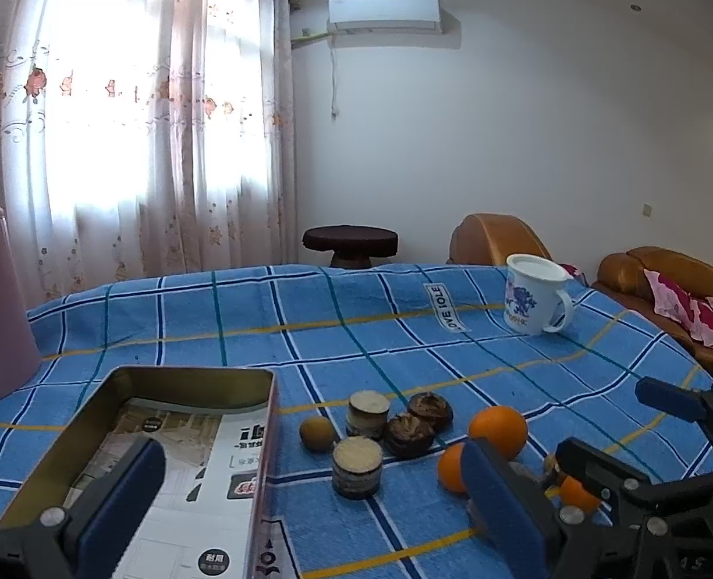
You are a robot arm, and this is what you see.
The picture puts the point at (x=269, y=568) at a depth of 5.8 inches.
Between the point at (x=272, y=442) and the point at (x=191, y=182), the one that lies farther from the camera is the point at (x=191, y=182).
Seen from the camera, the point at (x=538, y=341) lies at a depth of 18.1 inches.
